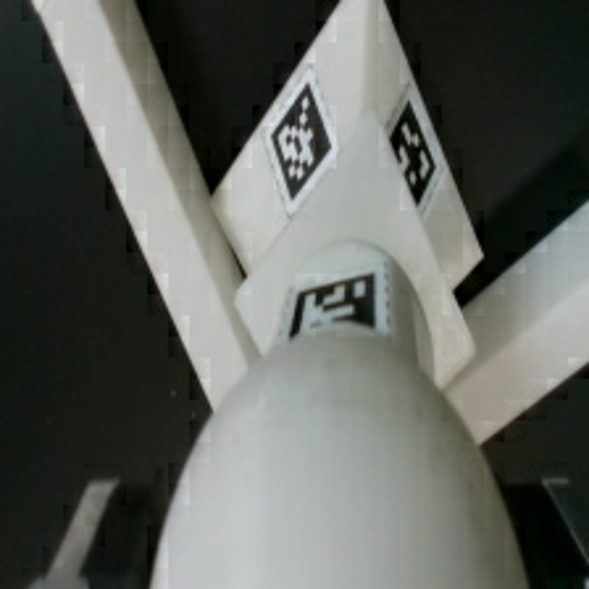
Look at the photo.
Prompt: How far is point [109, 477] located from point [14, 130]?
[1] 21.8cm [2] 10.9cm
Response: [2] 10.9cm

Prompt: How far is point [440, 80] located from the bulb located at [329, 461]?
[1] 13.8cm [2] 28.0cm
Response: [1] 13.8cm

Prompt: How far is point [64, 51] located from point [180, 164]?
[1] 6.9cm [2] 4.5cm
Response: [2] 4.5cm

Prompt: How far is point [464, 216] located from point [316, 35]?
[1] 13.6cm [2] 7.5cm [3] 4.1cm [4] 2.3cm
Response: [2] 7.5cm

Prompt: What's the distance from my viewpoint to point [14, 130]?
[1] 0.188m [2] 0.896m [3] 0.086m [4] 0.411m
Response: [1] 0.188m

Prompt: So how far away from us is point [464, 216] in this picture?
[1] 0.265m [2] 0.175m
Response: [2] 0.175m

